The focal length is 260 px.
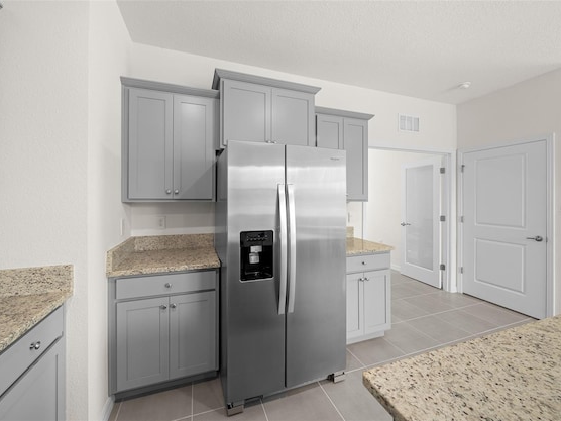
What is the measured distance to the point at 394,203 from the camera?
17.5 ft

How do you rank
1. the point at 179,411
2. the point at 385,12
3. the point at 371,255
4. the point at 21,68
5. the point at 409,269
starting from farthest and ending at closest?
the point at 409,269 > the point at 371,255 > the point at 385,12 > the point at 179,411 > the point at 21,68

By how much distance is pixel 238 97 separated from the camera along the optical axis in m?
2.26

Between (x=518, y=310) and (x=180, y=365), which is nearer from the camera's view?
(x=180, y=365)

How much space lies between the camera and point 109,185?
1.74m

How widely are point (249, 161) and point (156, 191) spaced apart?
3.08 ft

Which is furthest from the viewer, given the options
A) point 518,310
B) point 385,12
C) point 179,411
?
point 518,310

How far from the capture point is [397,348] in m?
2.54

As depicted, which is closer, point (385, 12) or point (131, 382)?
point (131, 382)

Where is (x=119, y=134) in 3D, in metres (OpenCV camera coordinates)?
(-1.27, -0.60, 1.98)

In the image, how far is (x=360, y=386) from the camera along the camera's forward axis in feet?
6.62

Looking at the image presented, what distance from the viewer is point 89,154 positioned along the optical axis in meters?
1.39

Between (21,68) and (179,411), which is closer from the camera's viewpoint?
(21,68)

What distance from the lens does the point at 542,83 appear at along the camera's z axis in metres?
3.16

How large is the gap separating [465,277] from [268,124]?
12.3 ft

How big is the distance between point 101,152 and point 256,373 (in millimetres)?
1769

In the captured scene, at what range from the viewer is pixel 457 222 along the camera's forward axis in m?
4.05

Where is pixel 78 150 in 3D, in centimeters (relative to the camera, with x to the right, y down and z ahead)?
(-111, -33, 136)

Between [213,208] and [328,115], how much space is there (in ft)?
5.18

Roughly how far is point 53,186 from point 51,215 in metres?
0.16

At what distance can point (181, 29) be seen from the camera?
2.25 m

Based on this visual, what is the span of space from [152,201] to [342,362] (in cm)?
202

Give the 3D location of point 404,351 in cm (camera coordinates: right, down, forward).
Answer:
(117, 134, 249)
